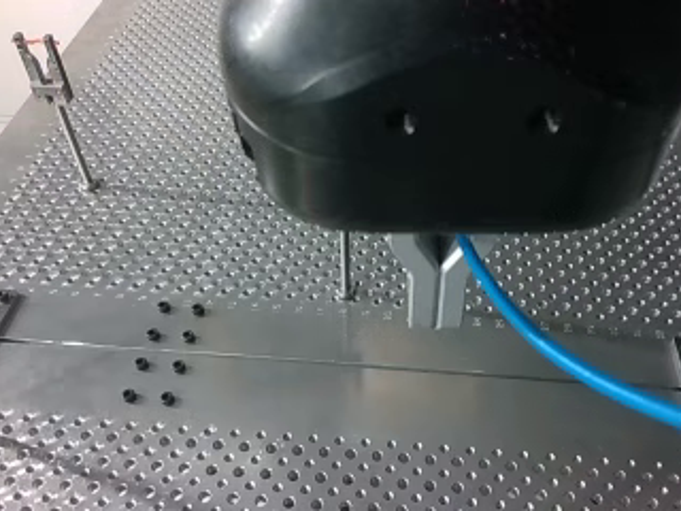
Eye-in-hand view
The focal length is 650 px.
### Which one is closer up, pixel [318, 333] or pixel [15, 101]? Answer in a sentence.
Of pixel [318, 333] and pixel [15, 101], the camera is closer to pixel [318, 333].

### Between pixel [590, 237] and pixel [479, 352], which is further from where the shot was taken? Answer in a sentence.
Comparing pixel [479, 352] with pixel [590, 237], the object at greater depth is pixel [590, 237].

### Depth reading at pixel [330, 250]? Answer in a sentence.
The distance from the camera to pixel [330, 250] is 63.1 cm.

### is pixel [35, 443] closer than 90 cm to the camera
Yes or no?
yes

